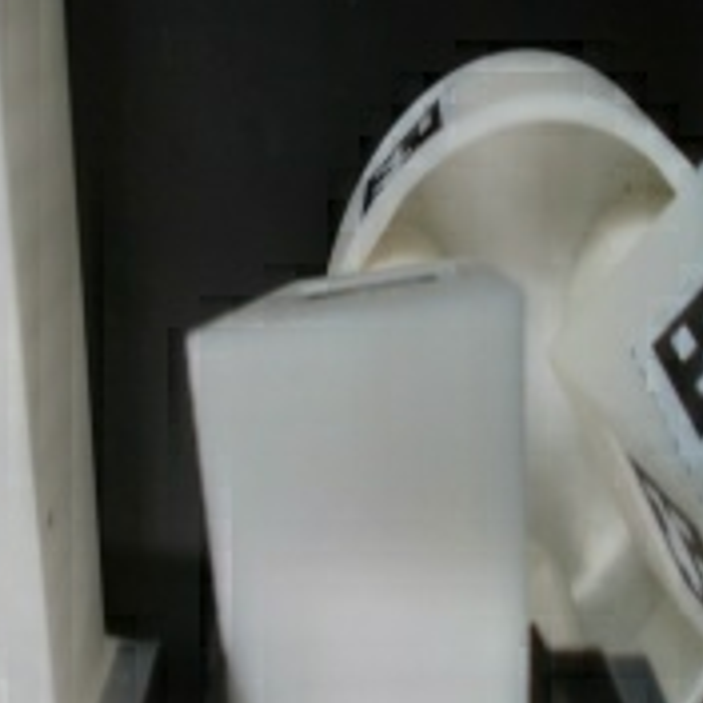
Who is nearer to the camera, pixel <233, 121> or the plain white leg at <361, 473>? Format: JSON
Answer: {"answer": "plain white leg at <361, 473>"}
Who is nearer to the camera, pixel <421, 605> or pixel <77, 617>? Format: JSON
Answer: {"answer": "pixel <421, 605>"}
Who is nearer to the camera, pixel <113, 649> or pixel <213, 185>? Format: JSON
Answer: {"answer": "pixel <213, 185>"}
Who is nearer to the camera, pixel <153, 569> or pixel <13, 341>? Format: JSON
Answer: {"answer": "pixel <13, 341>"}
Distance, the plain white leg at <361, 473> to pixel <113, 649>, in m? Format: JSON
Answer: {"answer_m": 0.147}
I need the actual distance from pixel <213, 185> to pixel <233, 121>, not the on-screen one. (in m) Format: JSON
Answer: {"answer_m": 0.011}
